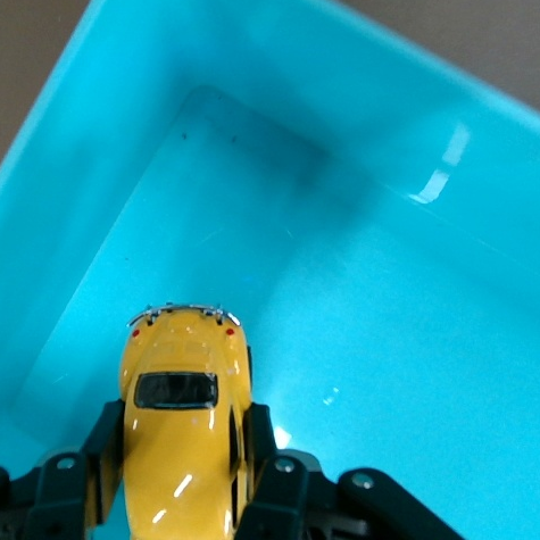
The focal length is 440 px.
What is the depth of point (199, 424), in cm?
13.7
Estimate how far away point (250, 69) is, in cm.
20.3
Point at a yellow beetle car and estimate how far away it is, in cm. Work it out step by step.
Location: (187, 368)
Endpoints: (124, 423), (242, 421)
Apparent size = sqrt((242 - 124)^2 + (423 - 421)^2) = 118 px
True size ≈ 3.9 cm
Distance = focal length * true size / apparent size = 440 * 3.9 / 118 = 14.5 cm
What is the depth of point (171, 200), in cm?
24.7
